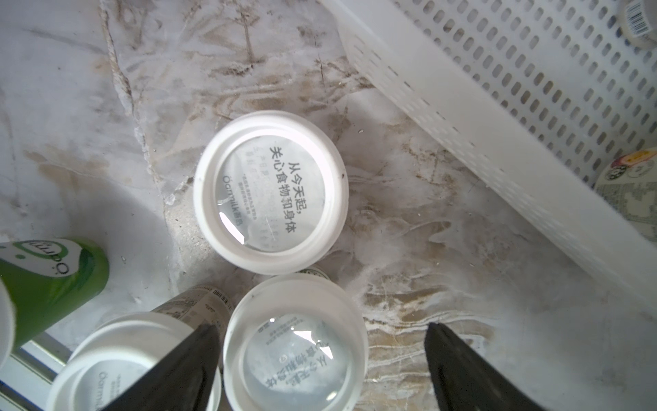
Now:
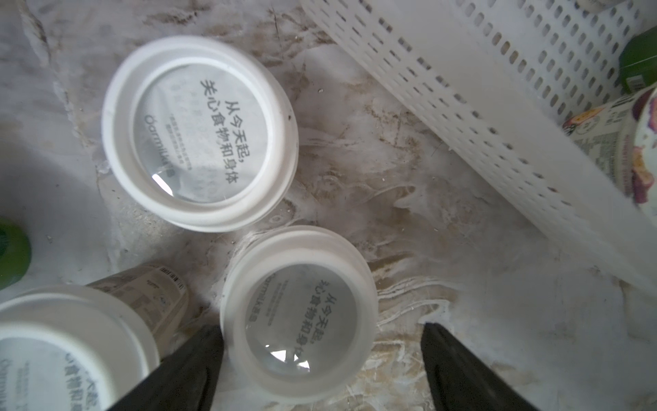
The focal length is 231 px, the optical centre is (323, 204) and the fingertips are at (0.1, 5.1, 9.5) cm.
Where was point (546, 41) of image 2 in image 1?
[593, 78]
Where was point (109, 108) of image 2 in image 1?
[200, 176]
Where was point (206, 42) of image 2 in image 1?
[277, 120]
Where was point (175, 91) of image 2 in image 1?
[249, 156]
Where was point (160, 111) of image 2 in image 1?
[235, 172]
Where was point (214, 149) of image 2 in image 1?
[276, 202]
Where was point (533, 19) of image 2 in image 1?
[579, 57]
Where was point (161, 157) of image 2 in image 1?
[233, 209]
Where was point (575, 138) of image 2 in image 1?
[624, 182]
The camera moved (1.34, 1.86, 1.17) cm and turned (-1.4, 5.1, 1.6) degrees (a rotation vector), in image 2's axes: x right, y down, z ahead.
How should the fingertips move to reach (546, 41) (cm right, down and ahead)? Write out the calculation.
In image 1: (593, 78)
Lens distortion: small, but non-square pixels can throw off triangulation
Estimated depth ≈ 17.5 cm
Right of the camera ≈ 17.0 cm
Down from the camera ≈ -11.6 cm
From the fingertips = (right, down, depth) - fingertips = (17.0, -11.6, 17.5) - (0.1, 5.1, 9.5) = (16.9, -16.7, 8.0) cm
If I closed now, would that point be between the fingertips? no
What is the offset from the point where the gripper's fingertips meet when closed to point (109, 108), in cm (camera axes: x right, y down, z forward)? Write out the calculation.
In image 1: (200, 176)
Lens distortion: small
With the camera's turn undone = (200, 176) rotated by (1.4, -5.1, -1.6) degrees = (171, 173)
Shift in y = 173 - 108 = 65 px
Pixels from centre = 173 - 204 = -31 px
Depth = (focal length * move down - pixels from centre * move ahead) / shift = (231 * 1.86 - (-31) * 1.17) / 65 = (429.66 - (-36.27)) / 65 = 465.93 / 65 = 7.2 cm
Right of the camera ≈ -6.7 cm
Down from the camera ≈ -2.8 cm
From the fingertips = (right, down, depth) - fingertips = (-6.7, -2.8, 7.2) - (0.1, 5.1, 9.5) = (-6.8, -7.9, -2.3) cm
If I closed now, would that point be between the fingertips? no
